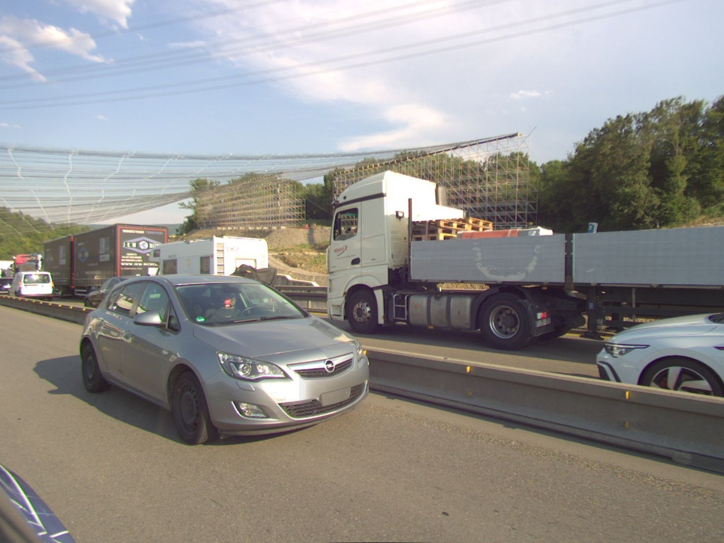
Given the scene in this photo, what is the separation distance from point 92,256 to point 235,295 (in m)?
23.5

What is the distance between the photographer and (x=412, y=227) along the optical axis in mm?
9666

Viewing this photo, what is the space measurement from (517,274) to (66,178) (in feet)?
255

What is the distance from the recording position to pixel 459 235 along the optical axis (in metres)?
9.81

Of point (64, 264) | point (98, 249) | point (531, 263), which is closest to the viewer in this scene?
point (531, 263)

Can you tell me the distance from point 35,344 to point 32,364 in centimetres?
282

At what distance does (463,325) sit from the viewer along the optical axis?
8.90m

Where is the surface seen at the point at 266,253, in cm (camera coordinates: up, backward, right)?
(70, -1779, -369)

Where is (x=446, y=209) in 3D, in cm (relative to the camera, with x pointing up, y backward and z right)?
(148, -1092, 208)

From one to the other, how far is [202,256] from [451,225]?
10551 mm

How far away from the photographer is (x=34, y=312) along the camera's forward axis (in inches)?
757

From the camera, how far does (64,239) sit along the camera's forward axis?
99.3 feet

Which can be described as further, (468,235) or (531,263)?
(468,235)

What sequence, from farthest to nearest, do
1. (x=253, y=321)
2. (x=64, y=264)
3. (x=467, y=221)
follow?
(x=64, y=264)
(x=467, y=221)
(x=253, y=321)

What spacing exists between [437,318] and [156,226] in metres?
19.7

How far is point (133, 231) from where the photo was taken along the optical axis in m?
23.7

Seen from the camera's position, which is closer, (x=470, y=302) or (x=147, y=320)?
(x=147, y=320)

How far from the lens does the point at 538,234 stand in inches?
320

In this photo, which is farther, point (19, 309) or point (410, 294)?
point (19, 309)

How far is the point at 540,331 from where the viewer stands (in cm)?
779

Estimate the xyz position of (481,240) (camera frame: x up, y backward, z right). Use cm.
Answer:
(57, -850, 230)

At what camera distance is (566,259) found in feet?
24.1

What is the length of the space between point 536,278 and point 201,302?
18.2 ft
